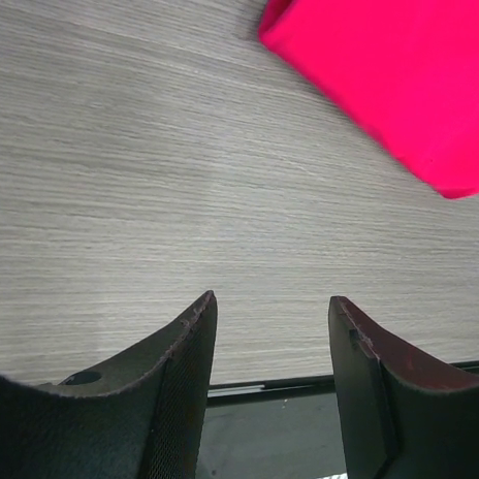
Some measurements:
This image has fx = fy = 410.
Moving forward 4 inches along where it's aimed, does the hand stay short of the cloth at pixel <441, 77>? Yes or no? yes
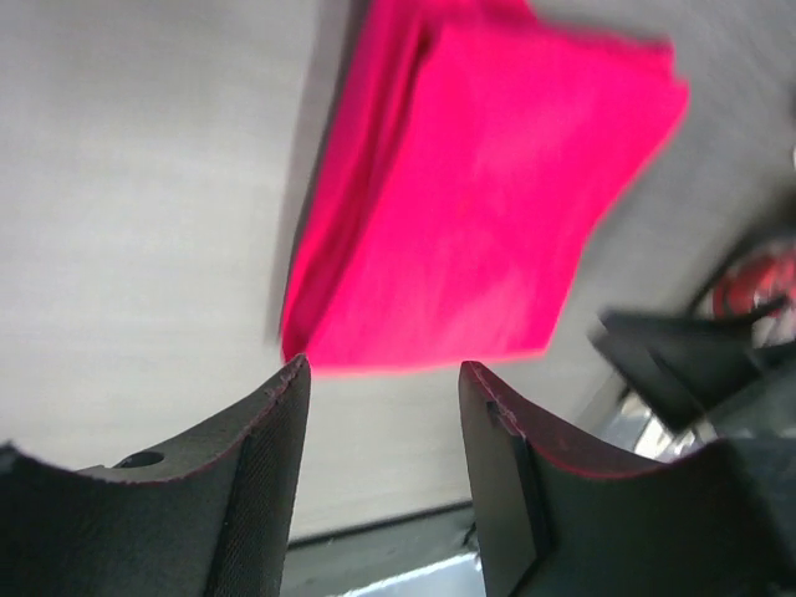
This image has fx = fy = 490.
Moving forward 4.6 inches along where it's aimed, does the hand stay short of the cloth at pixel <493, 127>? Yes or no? yes
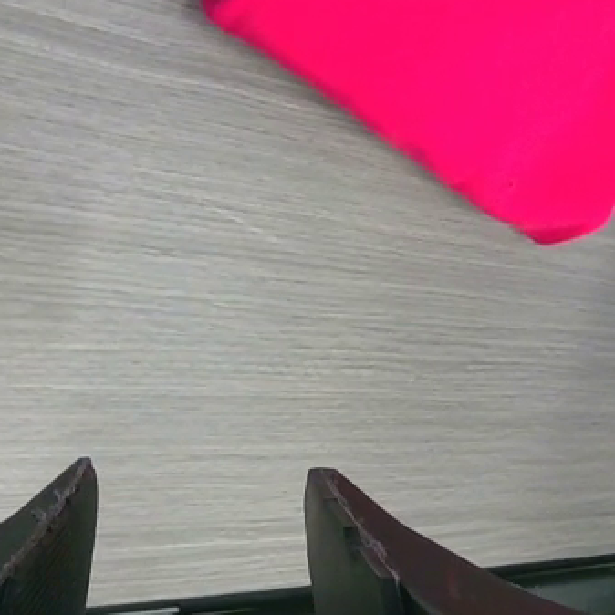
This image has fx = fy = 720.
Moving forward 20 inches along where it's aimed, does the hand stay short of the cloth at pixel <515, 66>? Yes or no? no
